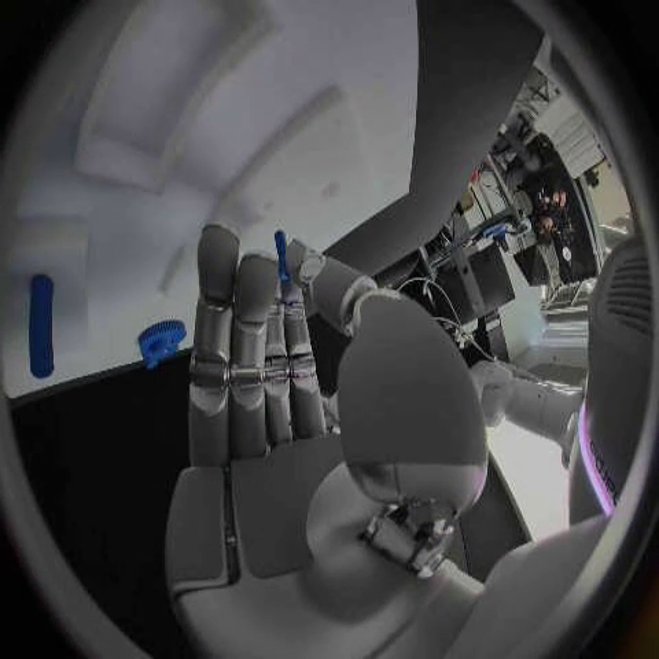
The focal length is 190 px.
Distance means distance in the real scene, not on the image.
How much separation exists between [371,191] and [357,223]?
0.052 m

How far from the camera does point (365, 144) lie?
0.338 ft

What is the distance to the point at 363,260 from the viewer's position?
0.387 metres

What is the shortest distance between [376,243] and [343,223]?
16.1cm

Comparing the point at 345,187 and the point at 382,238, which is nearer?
the point at 345,187

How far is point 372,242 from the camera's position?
1.029ft

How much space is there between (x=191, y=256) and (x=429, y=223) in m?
0.438

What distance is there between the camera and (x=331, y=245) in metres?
0.247

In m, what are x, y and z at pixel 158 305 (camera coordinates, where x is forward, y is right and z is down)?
(0.131, -0.156, -0.017)

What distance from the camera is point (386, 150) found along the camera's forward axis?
11.5 cm

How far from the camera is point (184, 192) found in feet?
0.234

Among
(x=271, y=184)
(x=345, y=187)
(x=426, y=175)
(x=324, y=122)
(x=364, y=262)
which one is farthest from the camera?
(x=364, y=262)

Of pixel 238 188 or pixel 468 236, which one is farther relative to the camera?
pixel 468 236

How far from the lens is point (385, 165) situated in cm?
13.1

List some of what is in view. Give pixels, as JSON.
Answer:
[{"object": "slim blue pin", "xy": [282, 262]}]

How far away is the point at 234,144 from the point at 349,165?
0.083 meters

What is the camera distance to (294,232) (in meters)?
0.163

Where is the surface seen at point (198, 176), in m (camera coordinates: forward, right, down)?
(0.069, -0.065, -0.063)
